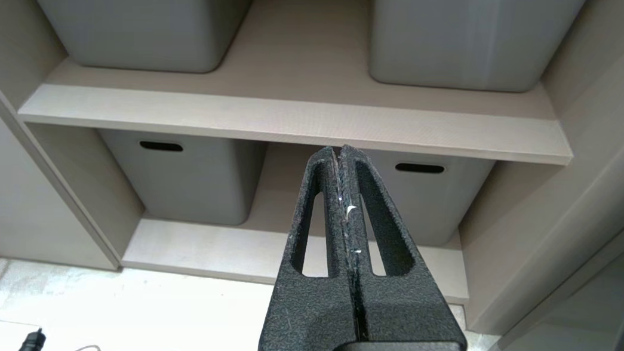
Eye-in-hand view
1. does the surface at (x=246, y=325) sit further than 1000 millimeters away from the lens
no
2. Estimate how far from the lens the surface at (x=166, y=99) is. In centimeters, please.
roughly 52.6 centimeters
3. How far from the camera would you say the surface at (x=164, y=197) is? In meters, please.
roughly 0.796 meters
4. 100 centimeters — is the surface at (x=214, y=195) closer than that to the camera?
yes
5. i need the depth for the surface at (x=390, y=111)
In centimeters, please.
roughly 51.1 centimeters
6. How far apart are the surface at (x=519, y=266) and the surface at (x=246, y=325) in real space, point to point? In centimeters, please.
roughly 51.0 centimeters
